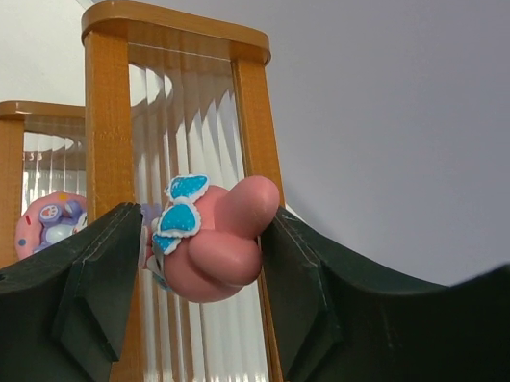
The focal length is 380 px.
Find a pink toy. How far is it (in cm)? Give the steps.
Pixel: (199, 247)
Edges: (188, 299), (219, 187)
Size in pixels = sqrt((219 - 188)**2 + (299 - 187)**2) = 116 px
Actual size ~ 3.9 cm
Depth = focal length * actual size / size in pixels = 380 * 3.9 / 116 = 12.8 cm
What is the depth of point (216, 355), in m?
0.175
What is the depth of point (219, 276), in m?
0.120
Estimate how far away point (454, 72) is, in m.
0.329
